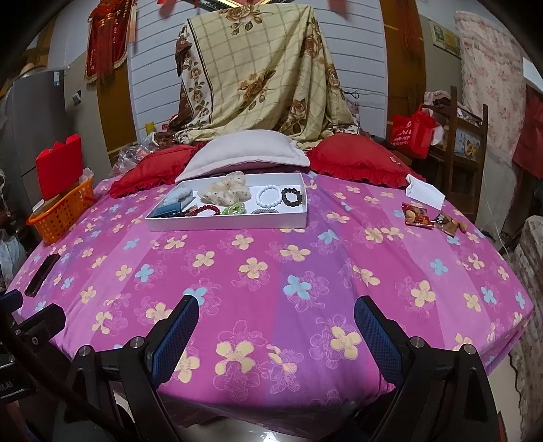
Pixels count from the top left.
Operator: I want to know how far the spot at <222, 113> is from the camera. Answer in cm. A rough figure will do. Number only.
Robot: 99
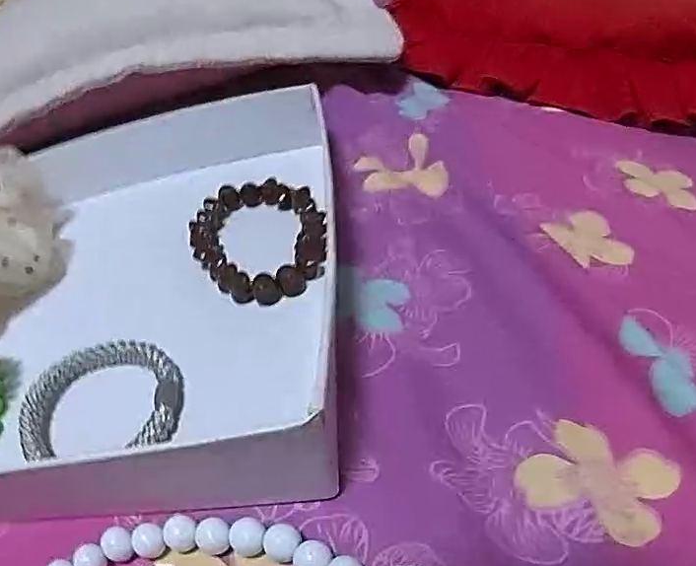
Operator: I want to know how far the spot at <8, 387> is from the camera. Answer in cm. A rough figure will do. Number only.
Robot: 20
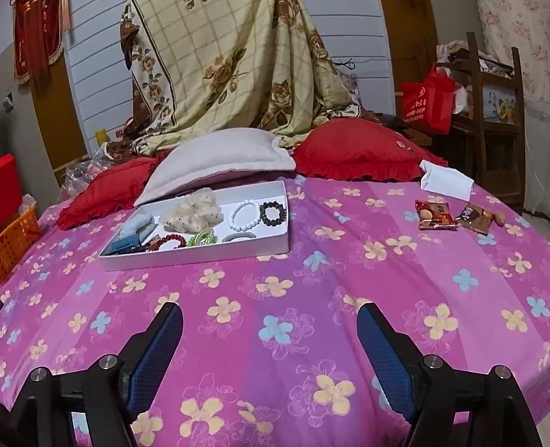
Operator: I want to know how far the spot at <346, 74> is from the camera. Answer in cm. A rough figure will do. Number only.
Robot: 119
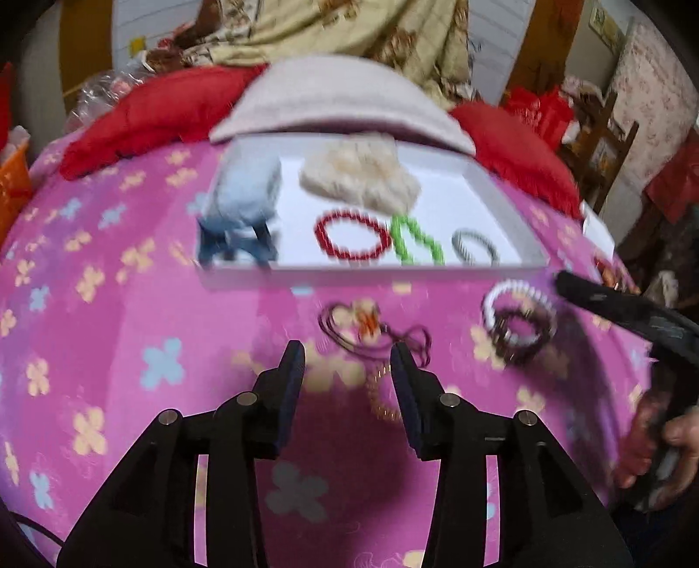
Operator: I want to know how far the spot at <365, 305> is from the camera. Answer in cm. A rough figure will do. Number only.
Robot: 20
